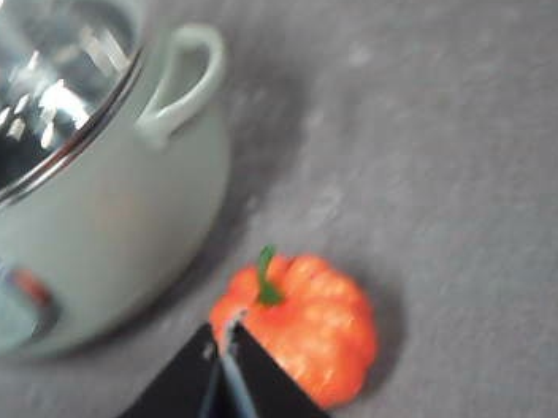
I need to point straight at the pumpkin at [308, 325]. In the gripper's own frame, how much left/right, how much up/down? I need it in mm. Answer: 40 mm right; 100 mm down
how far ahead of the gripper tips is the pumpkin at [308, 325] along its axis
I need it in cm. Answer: 17.2 cm
